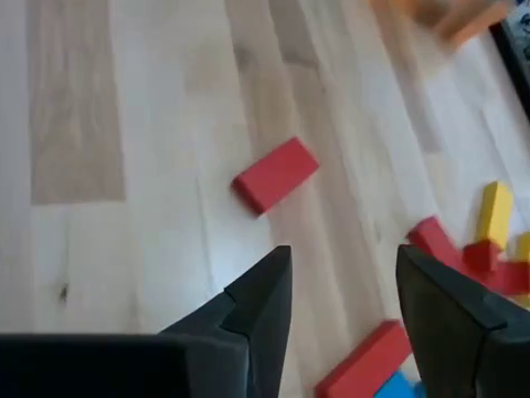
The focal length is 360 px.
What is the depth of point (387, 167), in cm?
32.4
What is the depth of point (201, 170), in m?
0.240
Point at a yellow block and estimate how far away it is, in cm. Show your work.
Location: (497, 200)
Edge pixels: (481, 213), (509, 217)
Apparent size = √((509 − 481)² + (217 − 213)²) = 28 px
Physical size ≈ 3.0 cm
Depth = focal length × physical size / apparent size = 360 × 3.0 / 28 = 38.6 cm
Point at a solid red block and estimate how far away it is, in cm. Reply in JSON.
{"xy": [428, 237], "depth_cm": 30.0}
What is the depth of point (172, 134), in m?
0.239
